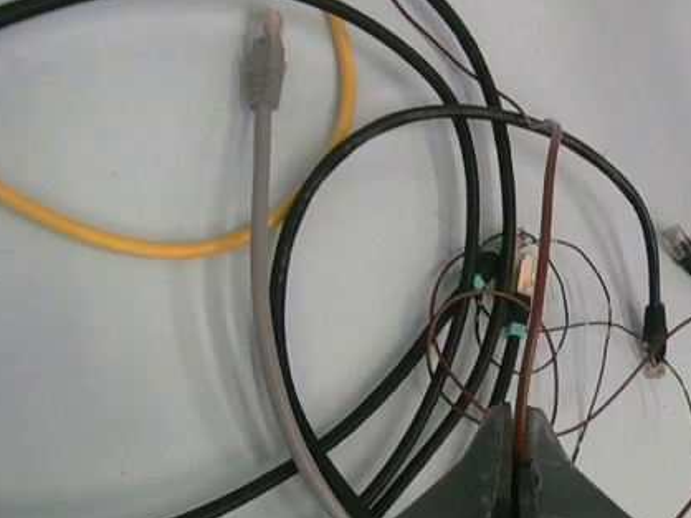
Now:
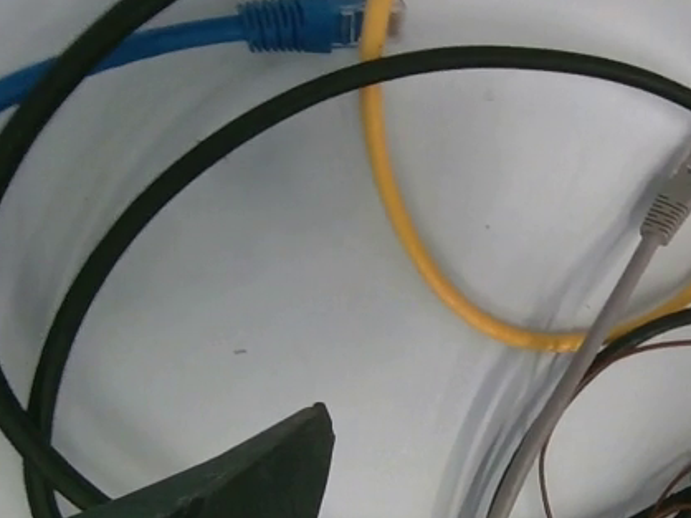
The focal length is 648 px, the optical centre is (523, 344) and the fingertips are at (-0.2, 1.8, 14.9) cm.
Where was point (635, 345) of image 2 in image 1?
[309, 198]
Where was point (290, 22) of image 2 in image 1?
out of view
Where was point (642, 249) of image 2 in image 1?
[258, 120]
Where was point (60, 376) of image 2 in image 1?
out of view
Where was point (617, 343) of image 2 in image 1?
[293, 210]
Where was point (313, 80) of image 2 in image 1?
out of view
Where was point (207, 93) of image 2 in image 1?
out of view
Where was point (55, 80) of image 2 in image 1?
out of view
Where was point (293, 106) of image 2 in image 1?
out of view
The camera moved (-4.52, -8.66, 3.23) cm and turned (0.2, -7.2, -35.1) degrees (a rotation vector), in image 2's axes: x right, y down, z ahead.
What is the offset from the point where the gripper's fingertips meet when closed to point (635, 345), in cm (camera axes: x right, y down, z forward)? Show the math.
In image 1: (309, 198)
Lens distortion: small
Corrected for the turn = (309, 198) rotated by (-0.2, 7.2, 35.1) degrees = (509, 133)
Disparity in y = 133 − 345 = -212 px
Pixels from centre = 133 − 344 = -211 px
Depth = (focal length × move down − pixels from centre × move ahead) / disparity = (648 × (-8.66) − (-211) × 3.23) / (-212) = (-5611.68 − (-681.53)) / (-212) = -4930.15 / (-212) = 23.3 cm
Right of the camera = (x − centre x) × depth / focal length = (635 − 523) × 23.3 / 648 = 4.0 cm
Down from the camera = (y − centre y) × depth / focal length = (345 − 344) × 23.3 / 648 = 0.0 cm
From the fingertips = (right, down, depth) − fingertips = (4.0, 0.0, 23.3) − (-0.2, 1.8, 14.9) = (4.2, -1.8, 8.4) cm
Would the fingertips close on that exact spot? no
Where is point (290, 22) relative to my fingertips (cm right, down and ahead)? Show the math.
In image 1: out of view, so can't triangulate
Estimated depth ≈ 16.5 cm
Right of the camera = (x − centre x) × depth / focal length = (290 − 523) × 16.5 / 648 = -5.9 cm
Down from the camera = (y − centre y) × depth / focal length = (22 − 344) × 16.5 / 648 = -8.2 cm
From the fingertips = (right, down, depth) − fingertips = (-5.9, -8.2, 16.5) − (-0.2, 1.8, 14.9) = (-5.7, -10.0, 1.6) cm
Would the fingertips close on that exact spot? no
